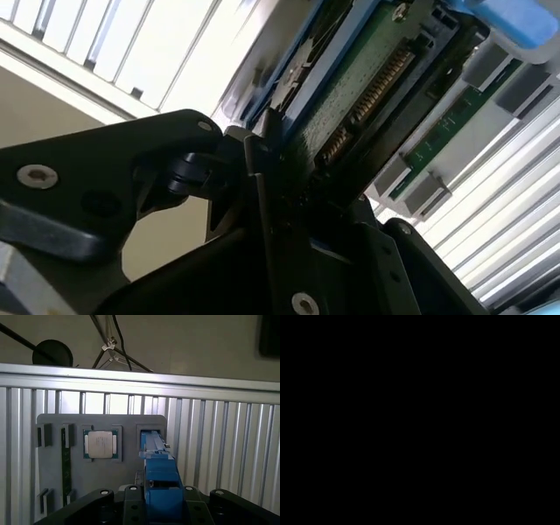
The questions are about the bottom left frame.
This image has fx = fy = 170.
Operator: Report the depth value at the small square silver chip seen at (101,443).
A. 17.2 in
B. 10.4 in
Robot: B.
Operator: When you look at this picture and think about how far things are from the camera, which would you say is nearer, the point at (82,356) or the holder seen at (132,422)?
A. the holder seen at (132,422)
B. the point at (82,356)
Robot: A.
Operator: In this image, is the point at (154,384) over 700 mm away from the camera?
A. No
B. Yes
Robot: A.
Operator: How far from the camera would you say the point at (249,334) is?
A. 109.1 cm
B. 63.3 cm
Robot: A.
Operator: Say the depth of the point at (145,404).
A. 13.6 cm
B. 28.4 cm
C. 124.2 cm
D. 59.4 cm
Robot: B.
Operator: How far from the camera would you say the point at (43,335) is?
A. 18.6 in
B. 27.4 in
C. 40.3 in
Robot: C.
